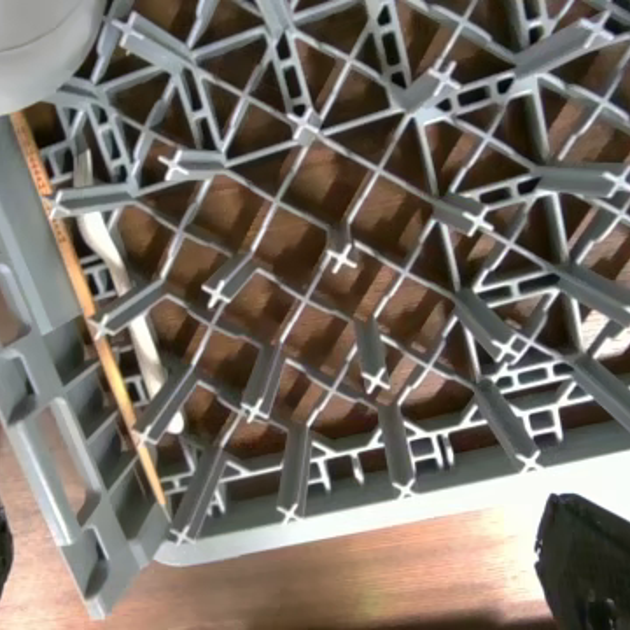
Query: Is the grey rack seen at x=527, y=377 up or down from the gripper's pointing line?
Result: For pointing at the grey rack seen at x=527, y=377, the required vertical shift in the gripper's own frame is down.
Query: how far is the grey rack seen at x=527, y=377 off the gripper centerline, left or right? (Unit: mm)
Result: Roughly 136 millimeters to the right for the grey rack seen at x=527, y=377.
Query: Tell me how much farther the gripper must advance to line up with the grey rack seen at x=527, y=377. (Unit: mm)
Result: That'd be 196 millimeters.
